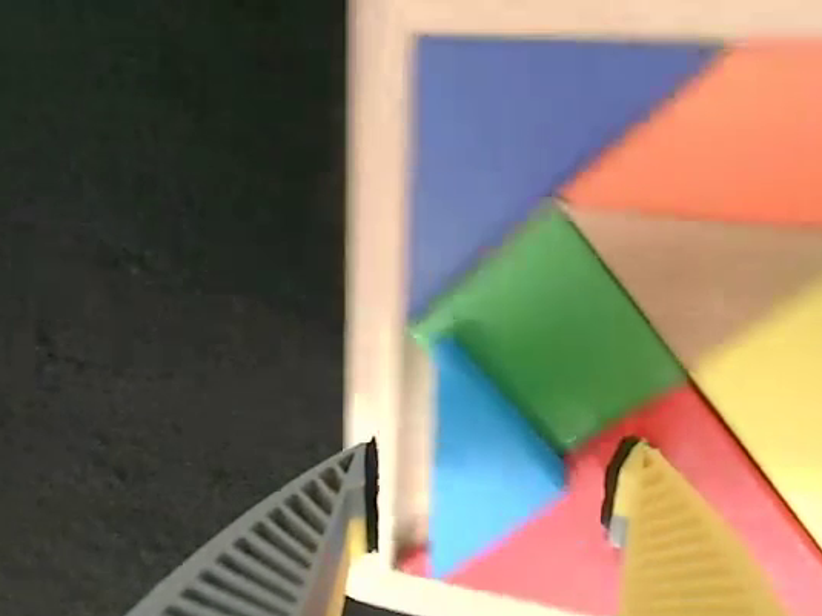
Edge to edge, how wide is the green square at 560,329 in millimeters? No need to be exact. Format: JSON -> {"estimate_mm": 40}
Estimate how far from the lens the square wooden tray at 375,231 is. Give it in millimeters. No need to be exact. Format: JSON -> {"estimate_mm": 139}
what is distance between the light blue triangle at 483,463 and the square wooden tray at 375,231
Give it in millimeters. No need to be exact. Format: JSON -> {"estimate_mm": 51}
